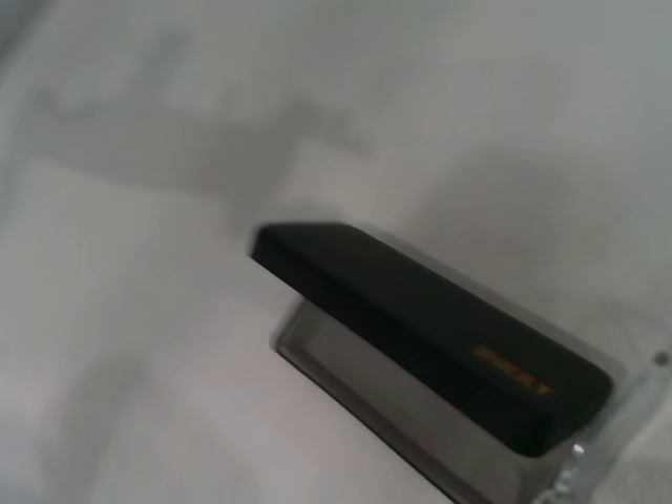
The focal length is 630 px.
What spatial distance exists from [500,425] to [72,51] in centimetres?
57.1

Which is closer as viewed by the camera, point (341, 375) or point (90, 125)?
point (341, 375)

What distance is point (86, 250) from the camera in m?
0.493

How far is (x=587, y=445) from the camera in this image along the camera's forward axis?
10.89 inches

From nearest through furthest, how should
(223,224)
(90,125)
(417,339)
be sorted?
(417,339) → (223,224) → (90,125)

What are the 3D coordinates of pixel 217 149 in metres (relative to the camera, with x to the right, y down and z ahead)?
(-0.092, -0.077, 0.465)

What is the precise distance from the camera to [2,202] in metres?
0.578

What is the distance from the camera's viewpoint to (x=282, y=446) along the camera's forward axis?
1.142ft

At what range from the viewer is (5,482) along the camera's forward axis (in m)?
0.440

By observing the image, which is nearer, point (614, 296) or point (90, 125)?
point (614, 296)

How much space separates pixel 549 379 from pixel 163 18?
0.472 m

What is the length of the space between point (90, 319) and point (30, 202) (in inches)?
6.28

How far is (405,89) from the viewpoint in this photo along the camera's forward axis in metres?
0.397

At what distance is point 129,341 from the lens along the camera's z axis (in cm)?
43.4

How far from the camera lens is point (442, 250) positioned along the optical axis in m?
0.340

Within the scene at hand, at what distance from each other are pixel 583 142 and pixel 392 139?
4.38 inches

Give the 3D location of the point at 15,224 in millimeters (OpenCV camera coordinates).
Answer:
(-284, -26, 555)

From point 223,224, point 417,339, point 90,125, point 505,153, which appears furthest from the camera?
point 90,125

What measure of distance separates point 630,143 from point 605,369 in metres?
0.112

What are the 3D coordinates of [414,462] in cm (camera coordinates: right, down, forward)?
(3.4, 10.1, 31.1)

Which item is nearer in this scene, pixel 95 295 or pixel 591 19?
pixel 591 19

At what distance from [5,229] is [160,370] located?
24.9cm

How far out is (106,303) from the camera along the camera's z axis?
18.11 inches
